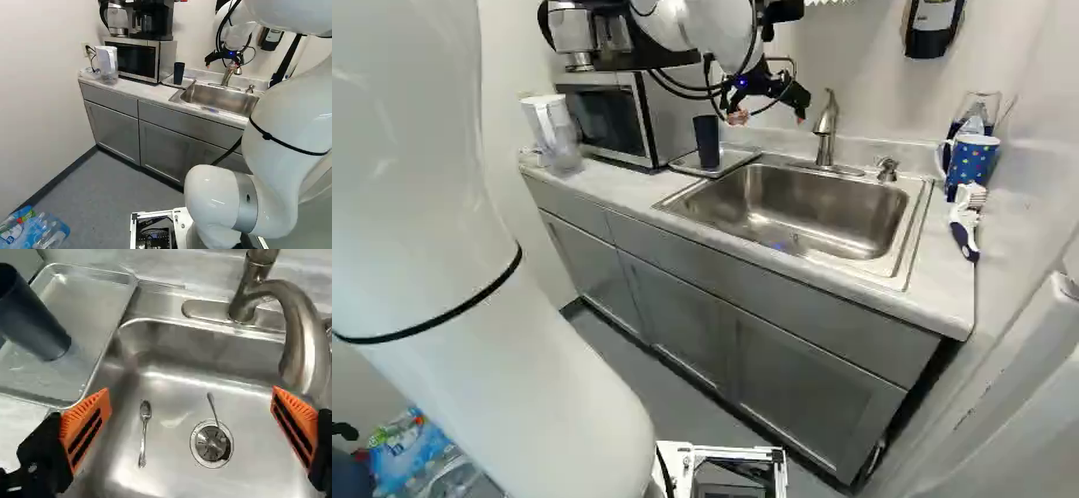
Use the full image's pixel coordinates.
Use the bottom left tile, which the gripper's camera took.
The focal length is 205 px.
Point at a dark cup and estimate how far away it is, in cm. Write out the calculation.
Pixel: (14, 312)
Edge pixels: (1, 334), (30, 288)
Size in pixels = sqrt((30 - 1)^2 + (334 - 288)^2) = 54 px
Real size: about 8.1 cm
Depth = focal length * real size / size in pixels = 205 * 8.1 / 54 = 30.8 cm
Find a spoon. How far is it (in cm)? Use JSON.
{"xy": [143, 431], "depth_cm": 53.4}
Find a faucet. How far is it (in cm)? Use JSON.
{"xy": [305, 332], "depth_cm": 20.7}
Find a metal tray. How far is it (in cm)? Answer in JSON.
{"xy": [91, 285], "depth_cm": 49.9}
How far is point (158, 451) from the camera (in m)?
0.517
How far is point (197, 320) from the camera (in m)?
0.457
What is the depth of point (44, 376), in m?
0.382
